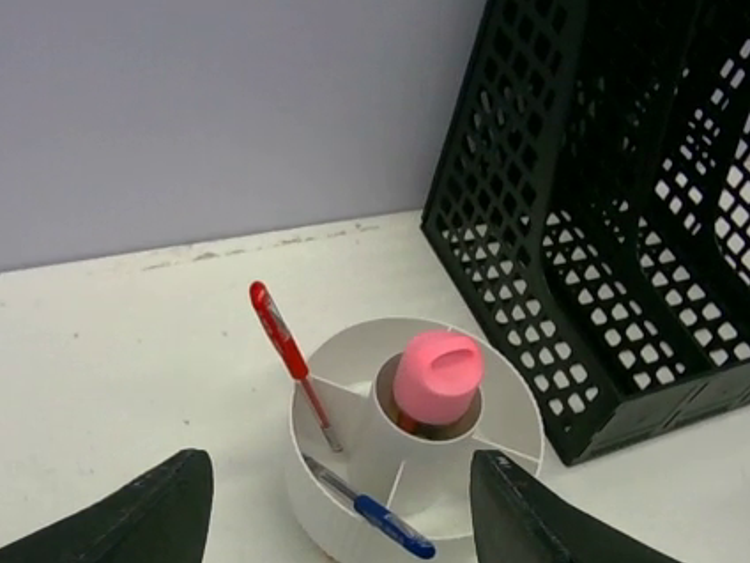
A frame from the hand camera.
> From the camera's view, to which side is the pink cap seen at (437, 379) displaced from the gripper, right or left?
(A) right (B) left
A
> Which edge of the pink cap seen at (437, 379), right or left as the camera sees it, should a person grab to hold it at the end nearest the gripper?
(A) right (B) left
B
